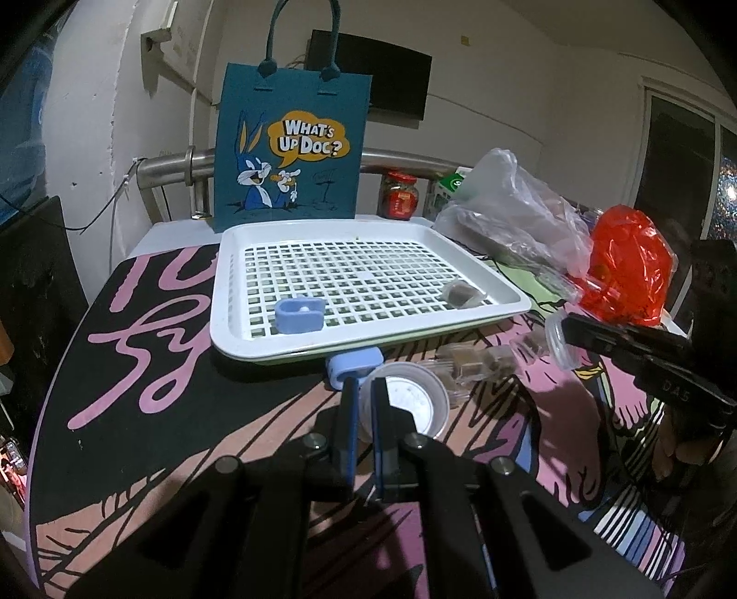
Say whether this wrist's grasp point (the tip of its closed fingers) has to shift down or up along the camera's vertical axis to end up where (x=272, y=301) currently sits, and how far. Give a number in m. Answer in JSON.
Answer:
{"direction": "up", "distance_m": 0.044}

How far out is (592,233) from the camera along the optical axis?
383 millimetres

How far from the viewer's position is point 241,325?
0.220 metres

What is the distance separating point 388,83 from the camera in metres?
1.239

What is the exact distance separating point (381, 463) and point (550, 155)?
286.4cm

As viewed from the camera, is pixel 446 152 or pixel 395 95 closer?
pixel 395 95

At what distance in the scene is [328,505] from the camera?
126 mm

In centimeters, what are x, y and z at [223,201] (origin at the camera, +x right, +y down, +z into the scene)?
(-23.6, -18.3, 40.4)

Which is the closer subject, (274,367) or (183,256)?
(274,367)

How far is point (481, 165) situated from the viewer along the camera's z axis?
437 millimetres

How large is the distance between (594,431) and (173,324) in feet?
1.307

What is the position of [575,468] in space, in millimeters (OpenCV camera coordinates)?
(159, 119, 146)

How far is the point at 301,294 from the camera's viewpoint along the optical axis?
0.272m

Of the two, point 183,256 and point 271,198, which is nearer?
point 183,256

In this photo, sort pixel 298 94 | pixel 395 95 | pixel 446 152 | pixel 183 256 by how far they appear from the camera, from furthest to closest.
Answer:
pixel 446 152, pixel 395 95, pixel 298 94, pixel 183 256

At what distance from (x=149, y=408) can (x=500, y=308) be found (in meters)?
0.311

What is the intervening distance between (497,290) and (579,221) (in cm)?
24.8

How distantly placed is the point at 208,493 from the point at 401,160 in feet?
2.218

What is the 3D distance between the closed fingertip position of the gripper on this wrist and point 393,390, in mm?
16

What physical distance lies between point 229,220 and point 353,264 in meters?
0.251

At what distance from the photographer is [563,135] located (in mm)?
1673

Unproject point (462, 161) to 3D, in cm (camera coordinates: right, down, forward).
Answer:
(71.1, -109.7, 178.3)

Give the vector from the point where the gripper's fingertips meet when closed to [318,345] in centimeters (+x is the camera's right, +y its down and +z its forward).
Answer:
(-3.0, -1.3, 5.0)

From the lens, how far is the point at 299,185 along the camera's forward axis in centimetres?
45.1

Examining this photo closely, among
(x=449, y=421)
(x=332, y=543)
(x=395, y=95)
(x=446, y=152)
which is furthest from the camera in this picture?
(x=446, y=152)

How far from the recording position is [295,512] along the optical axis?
5.2 cm

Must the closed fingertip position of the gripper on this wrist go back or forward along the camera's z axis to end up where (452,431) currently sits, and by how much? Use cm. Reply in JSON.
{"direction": "forward", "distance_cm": 4.7}
